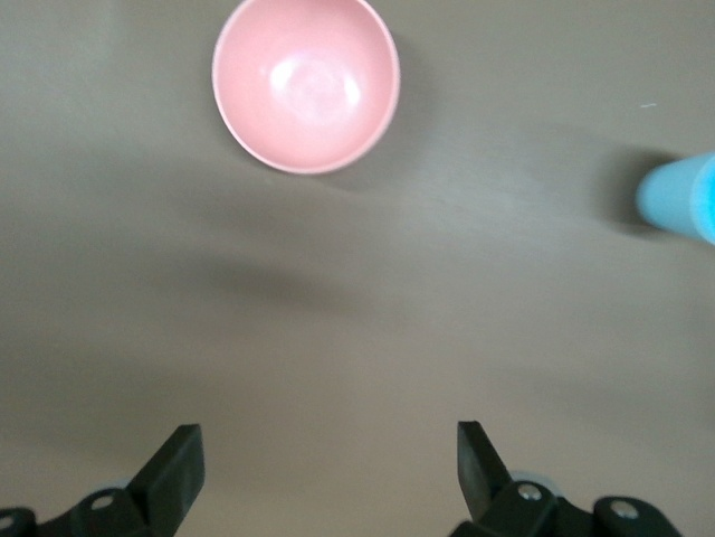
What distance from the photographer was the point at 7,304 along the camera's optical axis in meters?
0.396

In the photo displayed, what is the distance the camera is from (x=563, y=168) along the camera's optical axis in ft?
1.224

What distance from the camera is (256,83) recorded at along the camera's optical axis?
342mm

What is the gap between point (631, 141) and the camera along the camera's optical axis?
36.8cm

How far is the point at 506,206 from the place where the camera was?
379 mm

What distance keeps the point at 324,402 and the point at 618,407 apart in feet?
0.918

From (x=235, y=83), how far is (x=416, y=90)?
14.7 centimetres

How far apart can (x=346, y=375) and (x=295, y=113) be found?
0.776 ft

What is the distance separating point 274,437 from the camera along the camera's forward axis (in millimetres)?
415

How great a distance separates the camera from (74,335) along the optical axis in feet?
1.315

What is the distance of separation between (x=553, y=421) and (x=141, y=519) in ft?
1.322

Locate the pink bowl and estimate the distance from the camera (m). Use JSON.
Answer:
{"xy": [307, 82], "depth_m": 0.355}

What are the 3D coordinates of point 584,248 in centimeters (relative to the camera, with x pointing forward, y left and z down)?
(38.4, -20.1, -1.9)

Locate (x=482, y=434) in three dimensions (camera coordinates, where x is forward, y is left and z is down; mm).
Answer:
(134, -38, 51)

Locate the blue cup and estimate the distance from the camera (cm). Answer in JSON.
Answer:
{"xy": [685, 197], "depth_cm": 31.1}

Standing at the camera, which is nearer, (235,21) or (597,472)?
(235,21)

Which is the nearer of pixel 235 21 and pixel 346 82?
pixel 235 21

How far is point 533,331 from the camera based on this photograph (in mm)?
397

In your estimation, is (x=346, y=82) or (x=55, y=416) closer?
(x=346, y=82)
